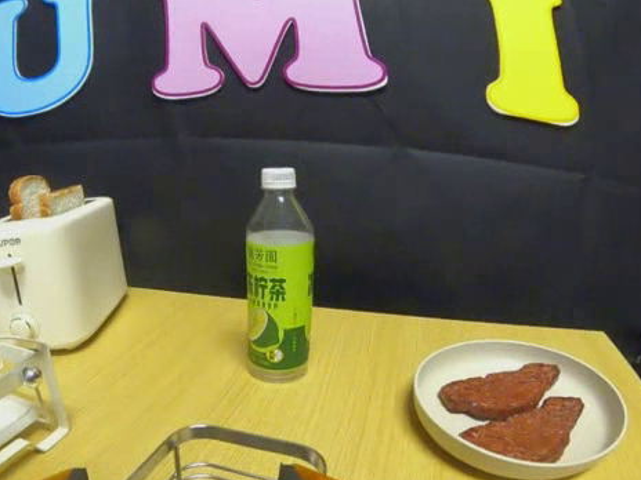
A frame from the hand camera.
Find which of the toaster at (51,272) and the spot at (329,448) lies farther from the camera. I'd go with the toaster at (51,272).
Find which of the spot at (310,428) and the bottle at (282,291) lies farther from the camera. I'd go with the bottle at (282,291).
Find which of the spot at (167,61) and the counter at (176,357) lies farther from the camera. I'd go with the spot at (167,61).
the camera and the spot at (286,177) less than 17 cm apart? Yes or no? No
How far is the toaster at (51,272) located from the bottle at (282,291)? About 0.233 m.
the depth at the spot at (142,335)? I'd estimate 0.481 m.
